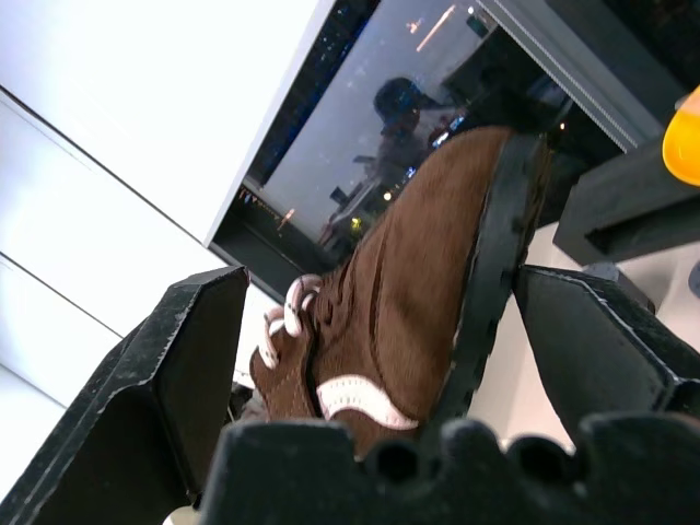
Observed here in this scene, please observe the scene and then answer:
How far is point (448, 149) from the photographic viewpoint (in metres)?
0.117

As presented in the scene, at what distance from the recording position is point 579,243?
528 millimetres

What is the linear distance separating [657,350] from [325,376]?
9.4 cm

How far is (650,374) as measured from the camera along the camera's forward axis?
2.37 inches

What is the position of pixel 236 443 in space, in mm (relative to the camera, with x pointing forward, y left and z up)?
(48, 12, -20)

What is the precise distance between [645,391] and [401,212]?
0.073 meters

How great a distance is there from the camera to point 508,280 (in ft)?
0.331

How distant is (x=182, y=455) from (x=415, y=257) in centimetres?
6.9

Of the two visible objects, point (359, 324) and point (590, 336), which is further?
point (359, 324)

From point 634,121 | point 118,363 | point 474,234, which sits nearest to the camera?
point 118,363

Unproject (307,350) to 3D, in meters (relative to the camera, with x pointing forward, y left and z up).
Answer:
(0.148, 0.013, -0.030)

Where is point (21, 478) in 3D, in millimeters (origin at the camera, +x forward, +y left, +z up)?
(52, 39, -26)

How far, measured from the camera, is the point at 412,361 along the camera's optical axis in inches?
4.14

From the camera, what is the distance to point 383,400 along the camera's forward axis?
0.111 meters

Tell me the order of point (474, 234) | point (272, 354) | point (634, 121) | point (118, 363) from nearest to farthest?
1. point (118, 363)
2. point (474, 234)
3. point (272, 354)
4. point (634, 121)

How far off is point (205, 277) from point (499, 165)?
72mm

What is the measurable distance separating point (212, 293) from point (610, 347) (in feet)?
0.224

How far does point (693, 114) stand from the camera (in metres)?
0.402

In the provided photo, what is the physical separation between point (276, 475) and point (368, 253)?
9.1cm

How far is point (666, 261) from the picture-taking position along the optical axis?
0.429m

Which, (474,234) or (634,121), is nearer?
(474,234)

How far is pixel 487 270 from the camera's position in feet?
0.329

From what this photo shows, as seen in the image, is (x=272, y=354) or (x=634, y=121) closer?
(x=272, y=354)
